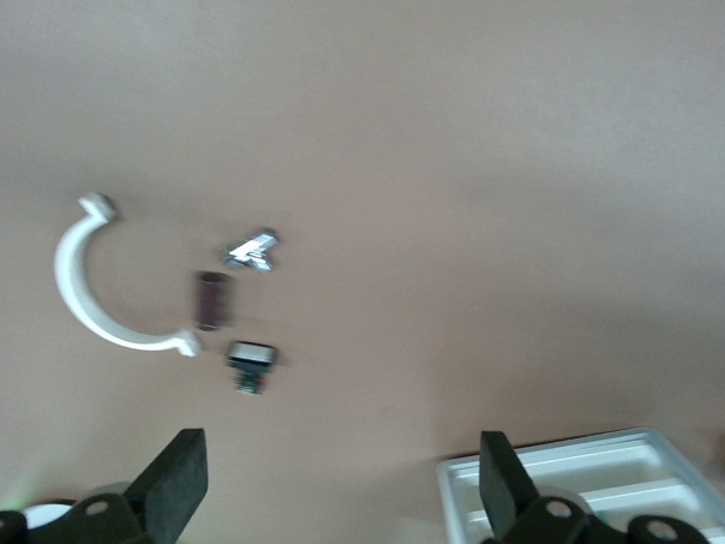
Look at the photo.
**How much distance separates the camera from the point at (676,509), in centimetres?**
It's roughly 53.0 cm from the lens.

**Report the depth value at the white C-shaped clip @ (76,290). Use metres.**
It's about 0.514 m away.

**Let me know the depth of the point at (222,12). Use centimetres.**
Somewhere near 43.2 cm.

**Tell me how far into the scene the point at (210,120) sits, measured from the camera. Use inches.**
The depth is 18.3 in.

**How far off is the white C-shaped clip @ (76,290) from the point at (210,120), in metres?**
I get 0.241 m.

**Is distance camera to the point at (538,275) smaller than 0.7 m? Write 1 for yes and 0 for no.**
1

